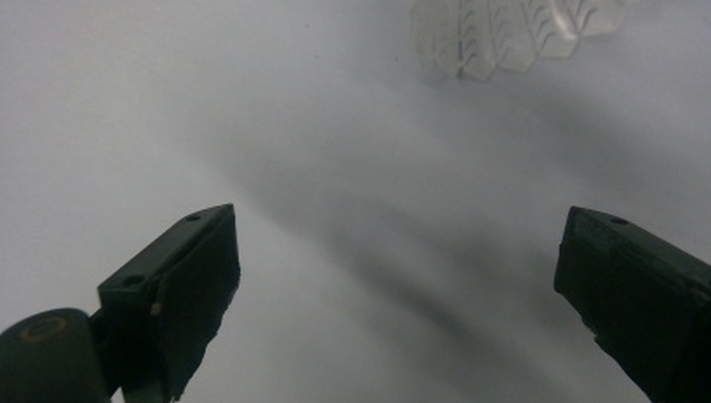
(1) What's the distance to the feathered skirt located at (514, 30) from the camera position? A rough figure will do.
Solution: 12 centimeters.
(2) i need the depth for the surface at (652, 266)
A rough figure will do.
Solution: 6 centimeters.
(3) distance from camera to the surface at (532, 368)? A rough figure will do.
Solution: 12 centimeters.
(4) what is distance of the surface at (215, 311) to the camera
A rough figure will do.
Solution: 8 centimeters.
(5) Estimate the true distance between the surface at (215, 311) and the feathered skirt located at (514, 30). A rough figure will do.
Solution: 12 centimeters.
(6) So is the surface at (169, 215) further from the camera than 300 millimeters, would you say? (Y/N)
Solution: N.
